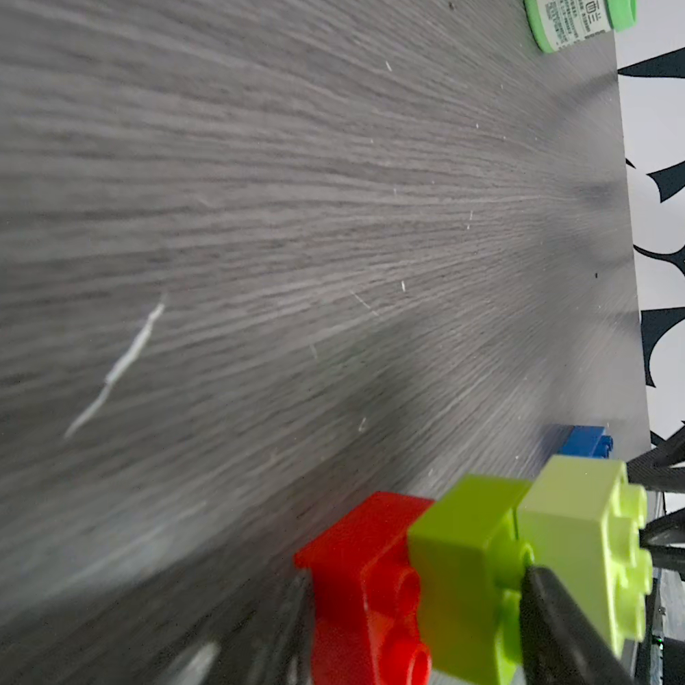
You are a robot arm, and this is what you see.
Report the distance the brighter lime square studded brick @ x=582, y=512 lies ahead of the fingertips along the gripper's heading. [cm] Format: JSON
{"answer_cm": 0.5}

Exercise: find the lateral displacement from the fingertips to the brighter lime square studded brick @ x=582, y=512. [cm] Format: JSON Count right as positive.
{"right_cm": 3.6}

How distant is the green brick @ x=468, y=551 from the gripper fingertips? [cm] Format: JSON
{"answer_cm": 2.1}

